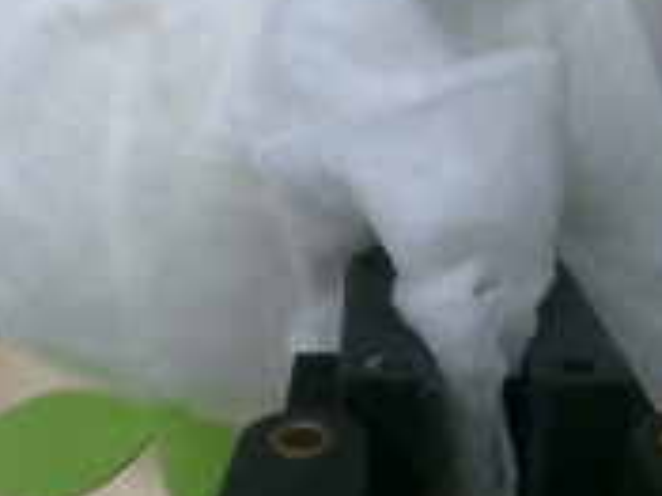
what is distance of the white wipe seen at 474,172 to the camera
Report lengths in inches.
Answer:
3.2
Please tell me the depth of the spot at pixel 1,414 as seen from the camera. Report lengths in inches.
Answer:
7.7
I want to know how far the spot at pixel 228,47 is from the camera. Report lengths in inches.
Answer:
3.7
